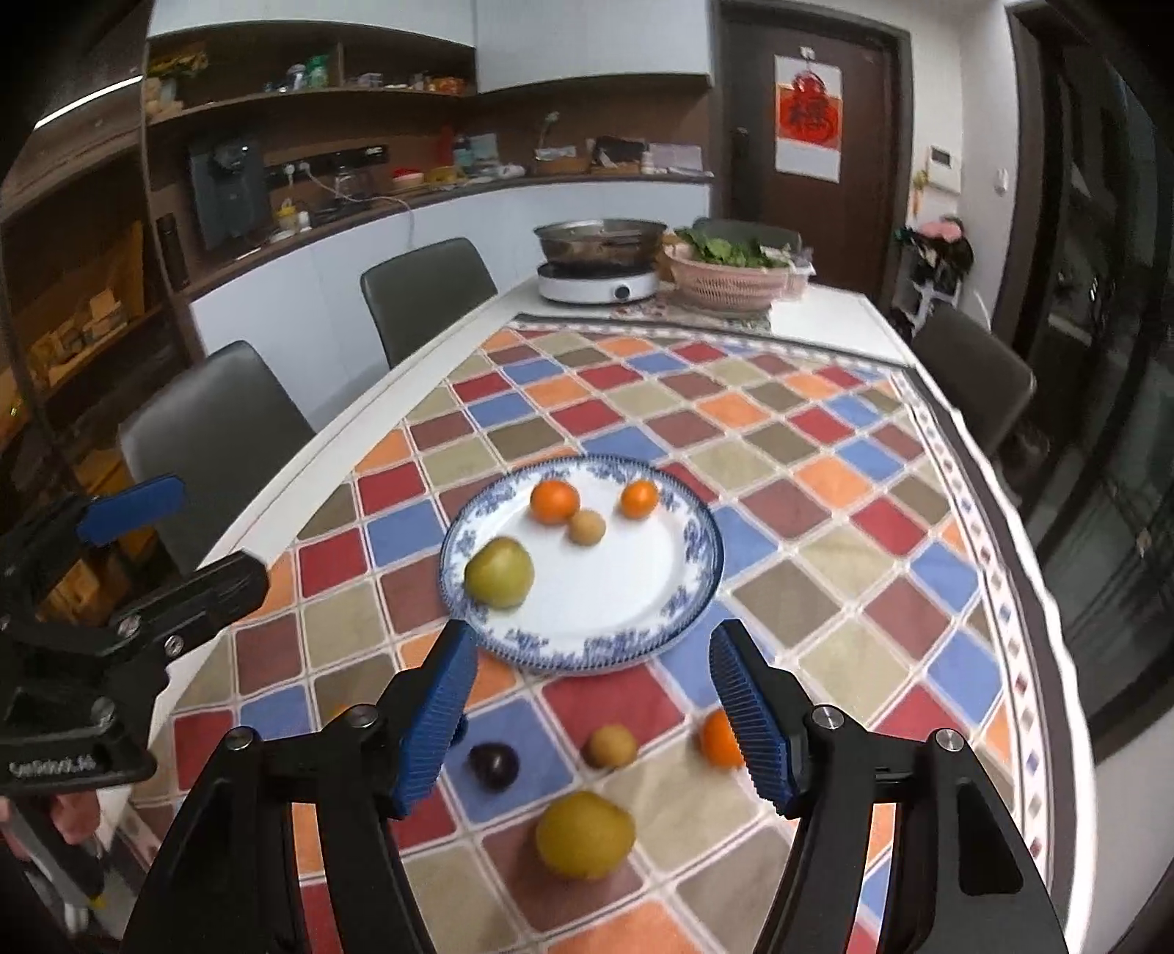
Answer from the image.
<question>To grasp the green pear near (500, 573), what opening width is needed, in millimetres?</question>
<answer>Approximately 47 mm.</answer>
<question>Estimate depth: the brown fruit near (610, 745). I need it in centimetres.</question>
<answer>Estimated at 22.1 cm.</answer>
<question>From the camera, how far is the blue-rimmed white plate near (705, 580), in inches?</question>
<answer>That's 12.2 in.</answer>
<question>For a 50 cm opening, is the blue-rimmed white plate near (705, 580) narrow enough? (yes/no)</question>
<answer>yes</answer>
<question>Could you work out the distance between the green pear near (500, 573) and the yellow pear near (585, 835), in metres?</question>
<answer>It comes to 0.173 m.</answer>
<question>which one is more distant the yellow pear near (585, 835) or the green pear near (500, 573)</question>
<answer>The green pear.</answer>
